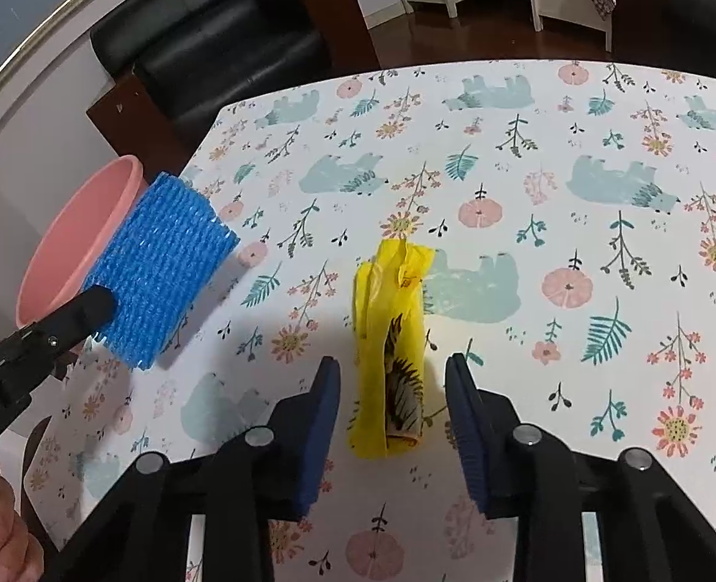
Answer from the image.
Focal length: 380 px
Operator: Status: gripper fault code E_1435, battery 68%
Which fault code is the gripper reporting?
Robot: The gripper is reporting fault code E_1435.
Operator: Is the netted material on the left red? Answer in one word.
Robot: No
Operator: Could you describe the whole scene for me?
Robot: A crumpled yellow wrapper lies on a white surface printed with flowers, leaves and pale blue-green bears, between two dark gripper jaws. To the left, another dark gripper holds a blue netted piece of material near a pink round container. Behind are a black padded seat with brown wooden sides and some white furniture legs on a dark floor.
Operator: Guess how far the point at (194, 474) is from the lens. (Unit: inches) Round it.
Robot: 3 inches
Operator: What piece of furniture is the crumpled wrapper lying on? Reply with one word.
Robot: Table
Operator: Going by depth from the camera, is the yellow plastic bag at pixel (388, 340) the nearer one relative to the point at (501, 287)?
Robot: yes
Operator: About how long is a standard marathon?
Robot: About 42.2 kilometres
